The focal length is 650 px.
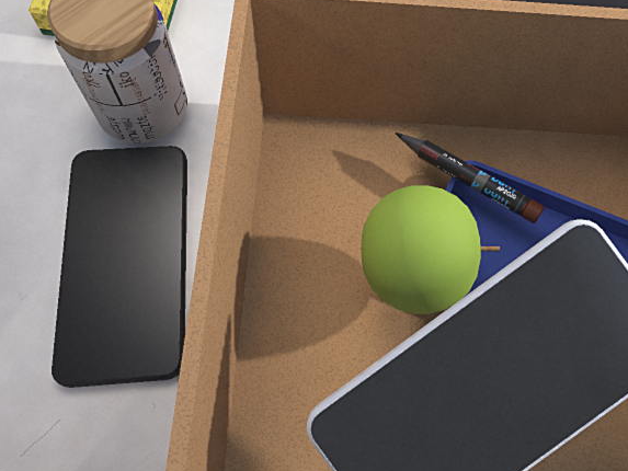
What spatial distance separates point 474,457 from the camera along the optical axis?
0.281 meters

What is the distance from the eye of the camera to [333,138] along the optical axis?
0.443m

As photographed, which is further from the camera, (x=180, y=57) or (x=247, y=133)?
(x=180, y=57)

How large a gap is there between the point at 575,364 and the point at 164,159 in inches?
11.06

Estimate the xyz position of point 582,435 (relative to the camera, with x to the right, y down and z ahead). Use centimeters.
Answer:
(15.4, 11.5, 37.1)

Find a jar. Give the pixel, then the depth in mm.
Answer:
(118,54), 358 mm

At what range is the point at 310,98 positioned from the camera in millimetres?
429

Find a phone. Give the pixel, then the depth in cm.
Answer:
[494, 383], 27.9 cm

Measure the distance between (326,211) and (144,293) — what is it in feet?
0.402

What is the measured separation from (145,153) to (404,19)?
7.52 inches

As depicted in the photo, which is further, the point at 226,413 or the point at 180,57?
the point at 180,57

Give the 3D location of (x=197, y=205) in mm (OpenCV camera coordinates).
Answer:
(-75, -20, 428)

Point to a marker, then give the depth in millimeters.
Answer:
(475, 177), 396 millimeters

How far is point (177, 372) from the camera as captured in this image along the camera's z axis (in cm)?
38.2

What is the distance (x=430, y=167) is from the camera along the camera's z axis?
43.5cm

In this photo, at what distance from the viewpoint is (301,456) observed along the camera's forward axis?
36.8cm

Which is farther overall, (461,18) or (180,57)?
(180,57)

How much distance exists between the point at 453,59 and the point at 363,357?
18.5cm

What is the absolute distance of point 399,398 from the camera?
0.926 feet

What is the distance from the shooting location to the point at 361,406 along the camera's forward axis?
0.930ft
